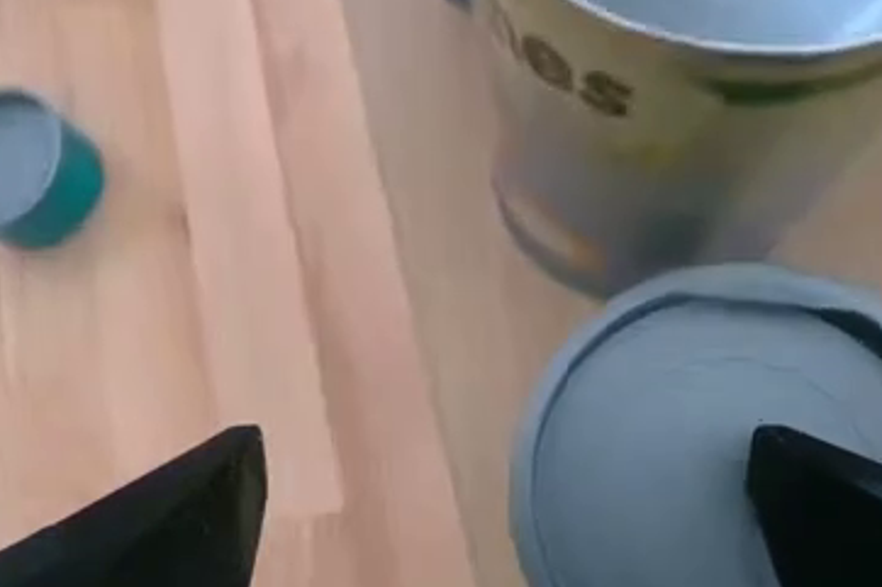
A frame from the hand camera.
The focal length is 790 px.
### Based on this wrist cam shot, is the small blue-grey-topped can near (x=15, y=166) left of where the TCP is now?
Yes.

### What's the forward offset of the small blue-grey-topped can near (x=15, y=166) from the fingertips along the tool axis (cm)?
24.1

